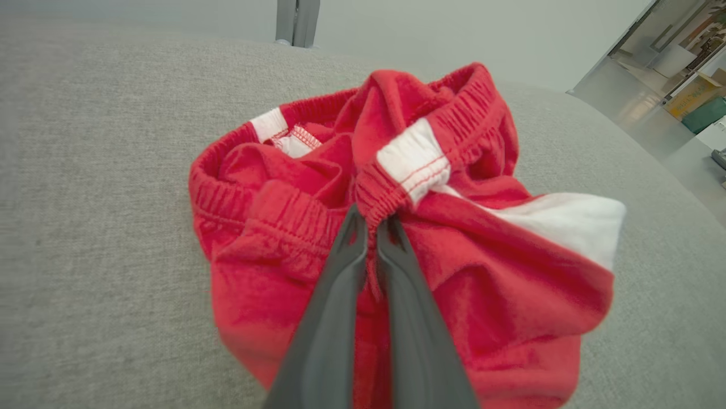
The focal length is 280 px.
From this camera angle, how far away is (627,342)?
0.548ft

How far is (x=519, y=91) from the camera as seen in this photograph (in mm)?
396

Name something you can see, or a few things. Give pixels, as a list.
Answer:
- garment (465, 272)

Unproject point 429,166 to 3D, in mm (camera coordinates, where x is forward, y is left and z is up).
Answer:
(95, -23, 10)

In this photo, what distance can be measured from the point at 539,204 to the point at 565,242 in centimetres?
1.6

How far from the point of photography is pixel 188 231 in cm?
12.5

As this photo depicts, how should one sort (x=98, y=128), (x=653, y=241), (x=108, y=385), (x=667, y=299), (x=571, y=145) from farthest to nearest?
(x=571, y=145), (x=653, y=241), (x=667, y=299), (x=98, y=128), (x=108, y=385)

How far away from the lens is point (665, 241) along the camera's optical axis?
0.258m

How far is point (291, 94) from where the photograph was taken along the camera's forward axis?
0.705 feet

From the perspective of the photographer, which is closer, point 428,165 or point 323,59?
point 428,165

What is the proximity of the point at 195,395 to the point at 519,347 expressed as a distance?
4.47 inches

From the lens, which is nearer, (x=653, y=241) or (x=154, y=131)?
(x=154, y=131)

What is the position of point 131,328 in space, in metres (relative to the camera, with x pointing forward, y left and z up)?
(0.098, 0.086, -0.049)

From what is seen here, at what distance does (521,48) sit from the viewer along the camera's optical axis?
737 millimetres

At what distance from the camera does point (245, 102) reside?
0.192 meters

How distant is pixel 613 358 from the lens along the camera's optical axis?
15.7cm

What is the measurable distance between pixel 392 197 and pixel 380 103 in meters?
0.045

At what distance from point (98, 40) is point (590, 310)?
1.108 feet
